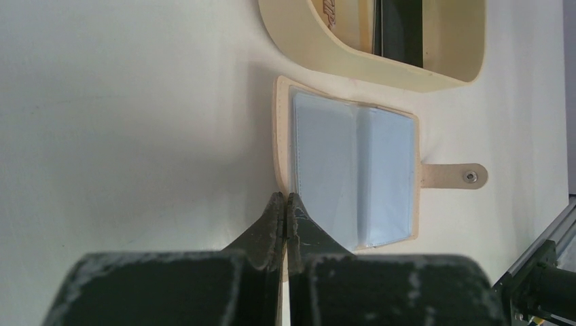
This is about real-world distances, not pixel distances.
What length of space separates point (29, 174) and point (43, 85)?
3.3cm

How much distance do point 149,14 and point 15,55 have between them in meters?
0.051

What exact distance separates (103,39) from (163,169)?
58 mm

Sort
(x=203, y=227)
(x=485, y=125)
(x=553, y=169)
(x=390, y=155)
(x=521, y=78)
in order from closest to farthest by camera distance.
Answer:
(x=203, y=227) → (x=390, y=155) → (x=485, y=125) → (x=521, y=78) → (x=553, y=169)

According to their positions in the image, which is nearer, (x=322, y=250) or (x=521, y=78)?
(x=322, y=250)

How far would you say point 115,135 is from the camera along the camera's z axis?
0.121m

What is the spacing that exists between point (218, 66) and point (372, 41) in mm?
117

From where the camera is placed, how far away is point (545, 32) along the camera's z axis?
17.73 inches

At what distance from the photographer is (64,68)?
0.364 feet

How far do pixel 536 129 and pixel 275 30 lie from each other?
475 millimetres

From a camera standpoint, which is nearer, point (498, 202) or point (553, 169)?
point (498, 202)

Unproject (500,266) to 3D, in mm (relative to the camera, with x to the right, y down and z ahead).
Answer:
(268, 130, 366)

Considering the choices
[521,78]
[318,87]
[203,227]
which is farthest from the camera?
[521,78]

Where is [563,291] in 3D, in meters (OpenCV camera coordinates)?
(0.351, 0.164, 0.372)

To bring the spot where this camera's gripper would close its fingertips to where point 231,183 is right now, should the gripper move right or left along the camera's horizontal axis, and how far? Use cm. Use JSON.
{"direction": "left", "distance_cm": 2.9}

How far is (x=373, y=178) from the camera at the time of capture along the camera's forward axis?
0.203 m

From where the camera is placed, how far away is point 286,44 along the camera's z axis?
154 millimetres

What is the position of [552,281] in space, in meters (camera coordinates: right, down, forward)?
(0.349, 0.156, 0.385)

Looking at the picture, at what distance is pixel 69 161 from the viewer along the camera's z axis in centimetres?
11.2

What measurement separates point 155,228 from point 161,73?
0.070m

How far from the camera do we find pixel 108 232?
0.120 m

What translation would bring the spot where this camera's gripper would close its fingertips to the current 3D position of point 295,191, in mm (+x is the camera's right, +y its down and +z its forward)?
(5, -3, 9)

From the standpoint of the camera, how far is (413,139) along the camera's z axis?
23.2cm

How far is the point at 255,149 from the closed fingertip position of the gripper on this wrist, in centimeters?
3.3

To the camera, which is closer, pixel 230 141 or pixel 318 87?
pixel 230 141

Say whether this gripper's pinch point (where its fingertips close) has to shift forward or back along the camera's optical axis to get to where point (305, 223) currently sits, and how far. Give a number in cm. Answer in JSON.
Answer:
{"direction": "back", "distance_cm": 4.8}

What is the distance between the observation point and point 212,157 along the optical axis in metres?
0.145
